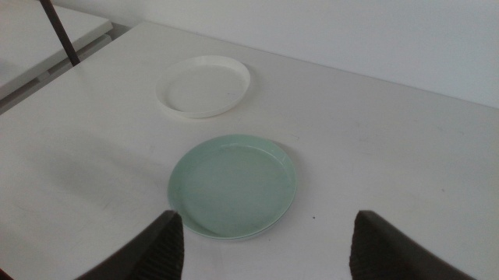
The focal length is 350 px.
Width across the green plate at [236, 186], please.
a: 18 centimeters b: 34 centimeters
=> a
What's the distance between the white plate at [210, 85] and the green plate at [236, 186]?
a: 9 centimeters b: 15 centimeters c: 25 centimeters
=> c
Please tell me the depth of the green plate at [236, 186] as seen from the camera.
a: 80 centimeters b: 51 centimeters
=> b
